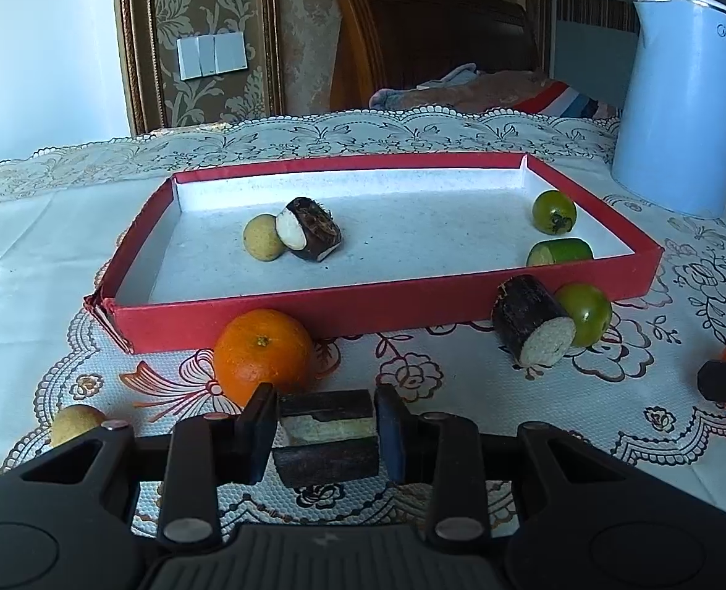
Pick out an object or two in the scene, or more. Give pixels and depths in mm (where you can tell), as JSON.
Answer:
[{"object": "red tray", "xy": [304, 311], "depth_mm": 213}, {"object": "yellow fruit", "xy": [75, 423]}, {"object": "wooden headboard", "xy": [423, 38], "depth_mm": 1369}, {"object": "green fruit", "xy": [553, 212], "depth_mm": 312}]

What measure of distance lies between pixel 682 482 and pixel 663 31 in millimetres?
423

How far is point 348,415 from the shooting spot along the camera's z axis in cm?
13.8

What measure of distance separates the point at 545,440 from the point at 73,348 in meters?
0.23

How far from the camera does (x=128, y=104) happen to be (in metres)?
0.74

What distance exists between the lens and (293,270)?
0.29 m

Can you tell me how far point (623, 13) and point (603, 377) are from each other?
377.0cm

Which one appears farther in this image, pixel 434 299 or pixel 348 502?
pixel 434 299

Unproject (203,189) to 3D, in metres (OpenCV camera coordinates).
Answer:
(-0.129, -0.086, 0.355)

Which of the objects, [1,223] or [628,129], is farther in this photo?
[628,129]

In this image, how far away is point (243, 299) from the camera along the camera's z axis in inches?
7.89

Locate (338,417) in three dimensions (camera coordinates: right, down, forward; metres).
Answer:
(-0.007, 0.037, 0.138)

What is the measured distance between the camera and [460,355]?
0.22 meters

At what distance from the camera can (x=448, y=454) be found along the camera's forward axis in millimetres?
86

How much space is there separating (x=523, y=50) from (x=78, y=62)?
7.434ft

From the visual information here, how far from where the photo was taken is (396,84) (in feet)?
4.13

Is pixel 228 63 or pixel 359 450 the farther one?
pixel 228 63

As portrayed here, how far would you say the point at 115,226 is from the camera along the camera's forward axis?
0.34 m
